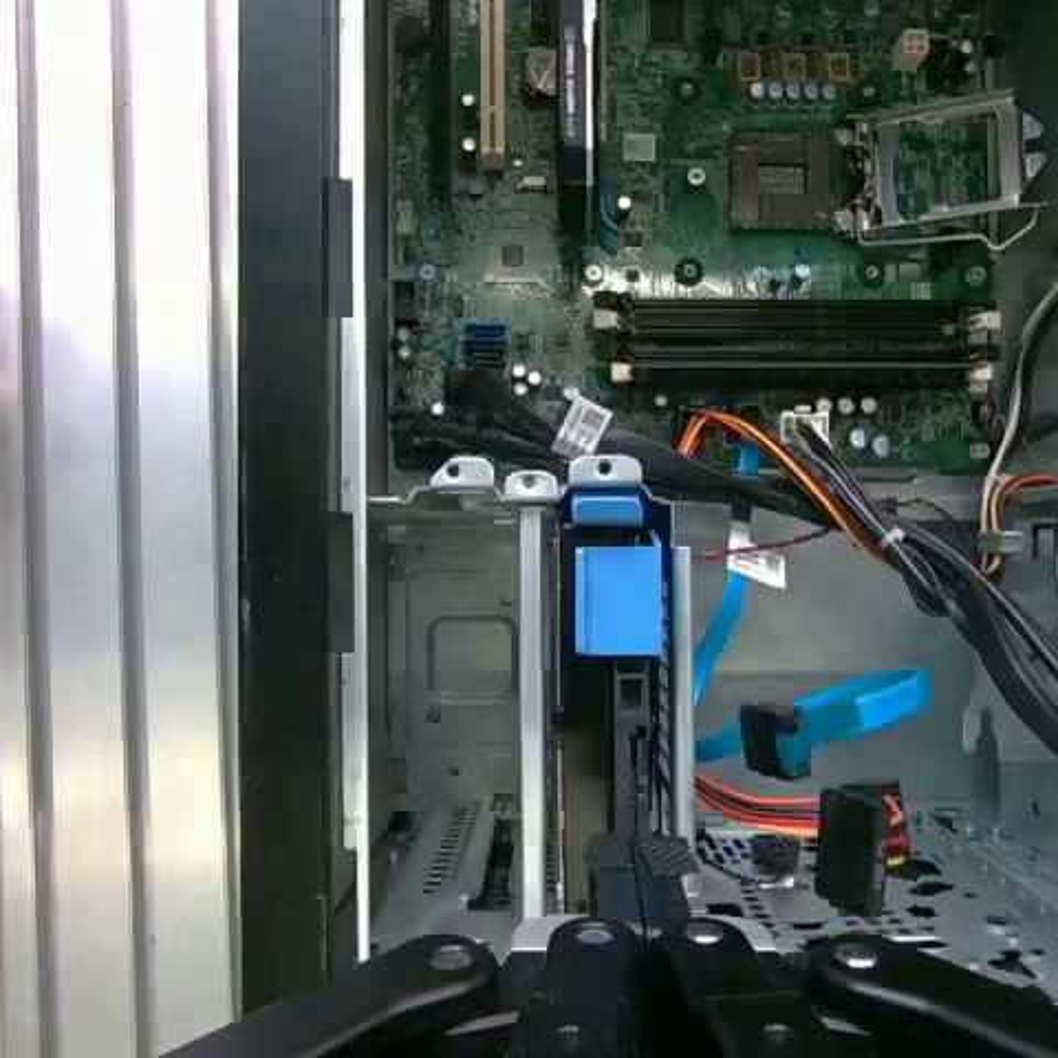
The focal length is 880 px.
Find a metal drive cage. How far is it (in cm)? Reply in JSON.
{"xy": [455, 664], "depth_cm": 36.3}
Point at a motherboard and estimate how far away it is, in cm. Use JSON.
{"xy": [759, 199], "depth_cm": 35.3}
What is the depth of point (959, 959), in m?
0.250
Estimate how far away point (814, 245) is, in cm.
35.5
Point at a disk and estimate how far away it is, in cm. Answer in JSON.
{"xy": [616, 640], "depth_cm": 20.9}
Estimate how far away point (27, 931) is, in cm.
36.1
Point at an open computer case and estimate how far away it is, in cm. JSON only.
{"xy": [298, 554], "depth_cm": 19.2}
